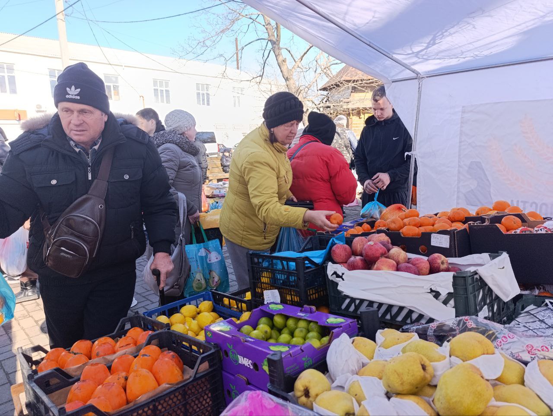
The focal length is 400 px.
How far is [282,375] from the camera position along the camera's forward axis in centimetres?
136

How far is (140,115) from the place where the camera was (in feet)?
18.2

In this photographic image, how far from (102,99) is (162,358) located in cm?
152

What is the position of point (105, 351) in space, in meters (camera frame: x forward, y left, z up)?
(1.92, 0.81, -0.69)

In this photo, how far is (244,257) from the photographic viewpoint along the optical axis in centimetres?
322

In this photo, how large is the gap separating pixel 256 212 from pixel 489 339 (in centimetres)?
161

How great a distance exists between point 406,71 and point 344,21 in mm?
1401

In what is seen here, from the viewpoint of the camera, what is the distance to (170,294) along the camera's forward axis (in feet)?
11.5

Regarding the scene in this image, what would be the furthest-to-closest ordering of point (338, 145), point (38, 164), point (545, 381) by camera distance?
point (338, 145) > point (38, 164) > point (545, 381)

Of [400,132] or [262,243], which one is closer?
[262,243]

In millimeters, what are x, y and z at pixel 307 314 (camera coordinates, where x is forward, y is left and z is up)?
(1795, -138, -478)

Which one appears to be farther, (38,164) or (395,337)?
(38,164)

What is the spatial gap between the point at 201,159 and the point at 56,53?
71.4 feet

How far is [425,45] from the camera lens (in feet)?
11.8

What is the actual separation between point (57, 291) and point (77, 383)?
0.97m

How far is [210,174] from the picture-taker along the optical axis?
13.7 meters

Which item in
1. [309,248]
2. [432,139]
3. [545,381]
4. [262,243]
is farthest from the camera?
[432,139]

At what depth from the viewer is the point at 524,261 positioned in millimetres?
2244

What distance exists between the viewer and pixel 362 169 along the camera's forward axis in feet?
16.9

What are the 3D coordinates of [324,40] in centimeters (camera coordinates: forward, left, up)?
(389, -47, 162)

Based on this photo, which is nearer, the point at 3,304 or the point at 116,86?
the point at 3,304

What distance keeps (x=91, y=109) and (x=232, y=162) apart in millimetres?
1070

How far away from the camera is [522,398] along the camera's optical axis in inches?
45.2
